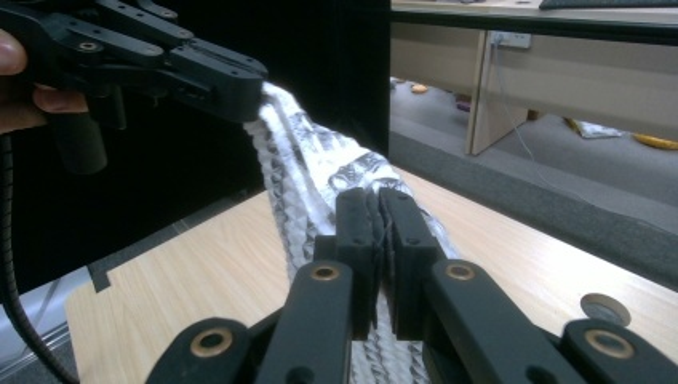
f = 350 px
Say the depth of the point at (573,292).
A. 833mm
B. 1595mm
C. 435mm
C.
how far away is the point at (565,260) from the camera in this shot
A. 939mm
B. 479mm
B.
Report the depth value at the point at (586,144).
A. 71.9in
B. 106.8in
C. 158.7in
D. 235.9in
A.
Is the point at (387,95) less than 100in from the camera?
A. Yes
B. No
A.
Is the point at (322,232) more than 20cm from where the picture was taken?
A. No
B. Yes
A.
